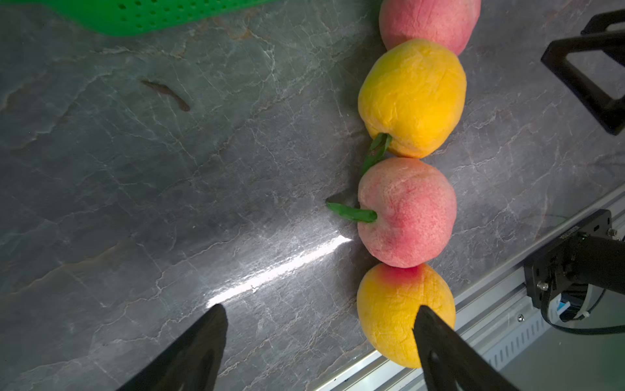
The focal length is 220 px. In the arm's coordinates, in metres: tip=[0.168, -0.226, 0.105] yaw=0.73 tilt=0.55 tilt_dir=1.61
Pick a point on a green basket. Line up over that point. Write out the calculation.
Green basket: at (120, 18)
Where the gripper would land: (276, 251)
Gap right in the picture ≈ -0.091 m
Gap up in the picture ≈ 0.142 m
Picture right, in the arm's axes = (cos(yaw), sin(yaw)) = (cos(0.73), sin(0.73)) = (0.745, 0.667)
Picture up, in the arm's axes = (-sin(yaw), cos(yaw)) = (-0.667, 0.745)
Move = gap right × picture right + gap up × picture up = -0.091 × (0.745, 0.667) + 0.142 × (-0.667, 0.745) = (-0.163, 0.045) m
New position = tip + move = (0.168, -0.226) + (-0.163, 0.045) = (0.005, -0.181) m
Length of the move = √((-0.163)² + 0.045²) = 0.169 m
Already lined up (within 0.02 m)? 0.169 ≥ 0.02, so no
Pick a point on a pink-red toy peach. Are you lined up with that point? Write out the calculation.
Pink-red toy peach: at (441, 22)
Where the gripper would land: (276, 251)
Gap right in the picture ≈ 0.106 m
Gap up in the picture ≈ 0.160 m
Picture right, in the arm's axes = (cos(yaw), sin(yaw)) = (cos(0.73), sin(0.73)) = (0.745, 0.667)
Picture up, in the arm's axes = (-sin(yaw), cos(yaw)) = (-0.667, 0.745)
Move = gap right × picture right + gap up × picture up = 0.106 × (0.745, 0.667) + 0.160 × (-0.667, 0.745) = (-0.028, 0.190) m
New position = tip + move = (0.168, -0.226) + (-0.028, 0.190) = (0.140, -0.036) m
Length of the move = √((-0.028)² + 0.190²) = 0.192 m
Lined up (within 0.02 m)? 0.192 ≥ 0.02, so no
